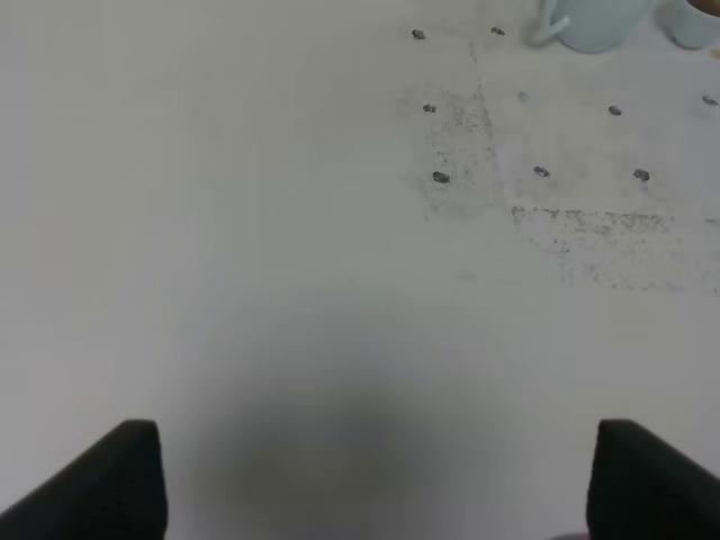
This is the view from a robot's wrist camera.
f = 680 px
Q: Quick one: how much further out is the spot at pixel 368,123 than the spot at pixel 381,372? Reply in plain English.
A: The spot at pixel 368,123 sits deeper in the scene than the spot at pixel 381,372, by 3.9 inches.
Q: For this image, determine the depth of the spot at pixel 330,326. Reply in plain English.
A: Looking through the camera, the spot at pixel 330,326 is about 14.9 inches away.
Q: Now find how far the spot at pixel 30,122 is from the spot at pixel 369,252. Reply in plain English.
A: The 3D distance between the spot at pixel 369,252 and the spot at pixel 30,122 comes to 9.0 inches.
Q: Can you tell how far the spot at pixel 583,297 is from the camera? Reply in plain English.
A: The spot at pixel 583,297 sits 16.1 inches from the camera.
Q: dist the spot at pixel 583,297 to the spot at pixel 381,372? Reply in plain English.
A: Measured in 3D, the distance from the spot at pixel 583,297 to the spot at pixel 381,372 is 5.3 inches.
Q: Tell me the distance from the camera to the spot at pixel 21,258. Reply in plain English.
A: Relative to the camera, the spot at pixel 21,258 sits at a depth of 14.9 inches.
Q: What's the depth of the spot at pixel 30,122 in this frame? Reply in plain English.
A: In this image, the depth of the spot at pixel 30,122 is roughly 17.0 inches.
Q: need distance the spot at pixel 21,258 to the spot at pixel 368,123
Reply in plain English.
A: A straight line from the spot at pixel 21,258 to the spot at pixel 368,123 would be 9.1 inches long.
